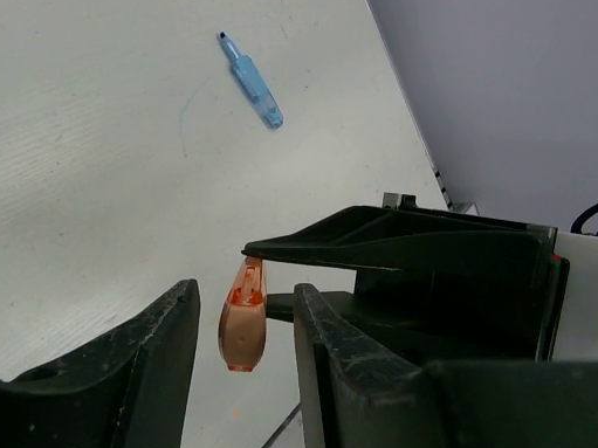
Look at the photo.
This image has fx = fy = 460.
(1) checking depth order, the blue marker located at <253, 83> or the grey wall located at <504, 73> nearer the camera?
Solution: The blue marker.
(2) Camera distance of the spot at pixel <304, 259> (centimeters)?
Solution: ~20.5 centimeters.
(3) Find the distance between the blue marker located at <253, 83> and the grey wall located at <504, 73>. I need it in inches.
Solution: ~15.3 inches.
